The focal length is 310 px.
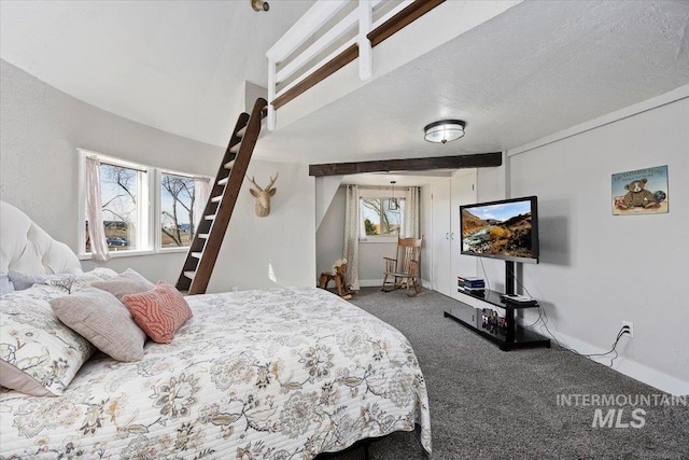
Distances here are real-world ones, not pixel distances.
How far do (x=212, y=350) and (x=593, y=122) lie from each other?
3.37 metres

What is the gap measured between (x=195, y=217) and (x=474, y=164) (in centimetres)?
352

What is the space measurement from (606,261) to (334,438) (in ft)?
8.88

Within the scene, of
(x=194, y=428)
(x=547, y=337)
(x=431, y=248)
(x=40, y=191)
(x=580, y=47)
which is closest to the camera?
(x=194, y=428)

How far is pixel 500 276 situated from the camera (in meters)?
3.88

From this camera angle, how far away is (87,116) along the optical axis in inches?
101

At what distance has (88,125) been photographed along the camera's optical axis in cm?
258

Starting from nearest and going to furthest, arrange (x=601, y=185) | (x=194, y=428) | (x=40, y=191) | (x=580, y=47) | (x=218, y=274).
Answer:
(x=194, y=428) → (x=580, y=47) → (x=40, y=191) → (x=601, y=185) → (x=218, y=274)

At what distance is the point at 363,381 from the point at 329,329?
0.96 feet

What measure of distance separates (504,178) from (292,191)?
9.04ft

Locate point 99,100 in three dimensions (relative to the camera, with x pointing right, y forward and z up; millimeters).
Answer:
(-2043, 2576, 1077)

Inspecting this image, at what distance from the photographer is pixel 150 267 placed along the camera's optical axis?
10.6 ft

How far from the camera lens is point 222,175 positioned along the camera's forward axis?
320 cm

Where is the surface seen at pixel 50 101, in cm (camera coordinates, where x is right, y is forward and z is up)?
(-214, 225, 93)

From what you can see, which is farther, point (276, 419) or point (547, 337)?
point (547, 337)

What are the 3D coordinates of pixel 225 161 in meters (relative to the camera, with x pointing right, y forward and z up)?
(-1.22, 3.16, 0.71)

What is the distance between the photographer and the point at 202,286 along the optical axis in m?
2.62

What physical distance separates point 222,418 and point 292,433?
30 cm

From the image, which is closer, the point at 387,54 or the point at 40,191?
the point at 387,54

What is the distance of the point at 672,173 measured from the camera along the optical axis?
220 cm

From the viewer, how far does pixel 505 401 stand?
2.07 m

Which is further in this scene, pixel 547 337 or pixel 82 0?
pixel 547 337

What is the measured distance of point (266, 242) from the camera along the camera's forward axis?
13.9 ft
